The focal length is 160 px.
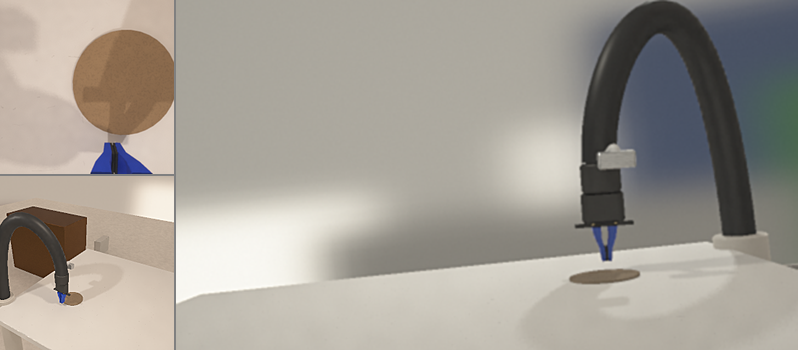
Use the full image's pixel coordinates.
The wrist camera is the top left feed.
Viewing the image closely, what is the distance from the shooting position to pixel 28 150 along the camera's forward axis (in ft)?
0.534

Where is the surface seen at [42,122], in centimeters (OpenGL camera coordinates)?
(-4.5, -3.6, -16.0)

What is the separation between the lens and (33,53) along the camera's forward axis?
0.506 ft

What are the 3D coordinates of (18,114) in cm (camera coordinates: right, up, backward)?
(-6.8, -2.7, -16.0)

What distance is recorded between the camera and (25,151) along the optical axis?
0.535 ft

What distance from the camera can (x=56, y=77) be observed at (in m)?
0.155

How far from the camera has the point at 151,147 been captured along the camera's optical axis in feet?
0.521

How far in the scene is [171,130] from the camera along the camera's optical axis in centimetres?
15.6

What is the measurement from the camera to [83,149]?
0.161 metres

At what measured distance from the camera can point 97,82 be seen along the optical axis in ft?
0.494

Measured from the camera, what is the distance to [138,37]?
146 millimetres
